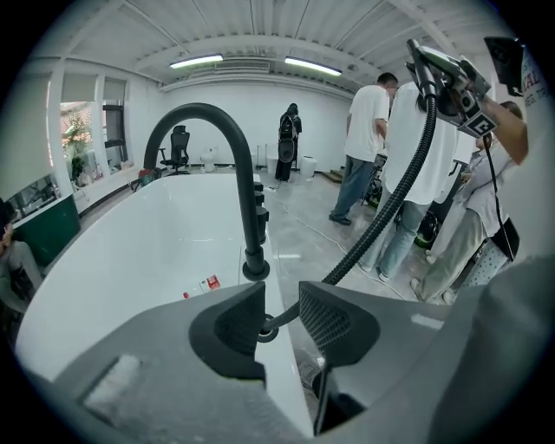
Question: The surface at [284, 101] to the surface at [251, 128], how far? Round it.
Answer: 1.2m

Question: The surface at [340, 167] to the surface at [252, 246], how far? Round it.
Answer: 4.6m

Question: The surface at [375, 277] to the surface at [284, 199], how far? Round it.
Answer: 1.5m

Question: What distance separates the surface at [252, 246] from the camera? Round it.
Answer: 0.2m

